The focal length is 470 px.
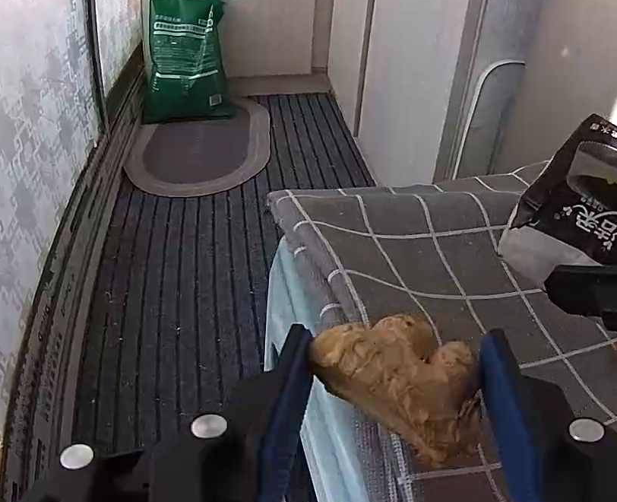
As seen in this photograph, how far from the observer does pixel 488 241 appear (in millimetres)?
229

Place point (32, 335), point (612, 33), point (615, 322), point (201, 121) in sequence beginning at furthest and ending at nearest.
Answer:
point (201, 121)
point (32, 335)
point (612, 33)
point (615, 322)

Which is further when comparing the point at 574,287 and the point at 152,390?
the point at 152,390

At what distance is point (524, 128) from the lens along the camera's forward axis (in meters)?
0.533

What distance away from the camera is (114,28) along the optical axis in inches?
44.19

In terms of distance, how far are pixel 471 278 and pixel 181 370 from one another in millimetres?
575

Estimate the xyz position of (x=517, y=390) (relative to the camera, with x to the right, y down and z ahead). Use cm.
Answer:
(4.2, 3.0, 8.6)

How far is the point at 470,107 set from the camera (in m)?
0.580

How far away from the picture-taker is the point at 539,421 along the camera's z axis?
0.247 feet

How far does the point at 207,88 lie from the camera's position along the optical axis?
1.241 meters

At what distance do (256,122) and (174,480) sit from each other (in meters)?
1.295

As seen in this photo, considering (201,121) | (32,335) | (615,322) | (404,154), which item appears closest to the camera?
(615,322)

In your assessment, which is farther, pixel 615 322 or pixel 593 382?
pixel 593 382

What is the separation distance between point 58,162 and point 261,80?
840 millimetres

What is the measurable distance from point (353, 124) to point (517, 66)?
587 millimetres

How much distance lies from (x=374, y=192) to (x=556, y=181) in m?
0.125

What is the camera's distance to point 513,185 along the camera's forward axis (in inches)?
11.21

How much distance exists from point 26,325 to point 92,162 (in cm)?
43.9

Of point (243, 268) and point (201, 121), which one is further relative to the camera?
point (201, 121)

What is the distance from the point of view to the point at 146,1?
1.157m

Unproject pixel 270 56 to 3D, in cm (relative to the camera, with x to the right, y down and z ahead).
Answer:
(-13.5, -59.1, 135.4)

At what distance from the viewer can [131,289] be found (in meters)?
0.808

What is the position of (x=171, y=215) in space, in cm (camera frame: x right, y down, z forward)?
(-29.5, -7.1, 96.8)
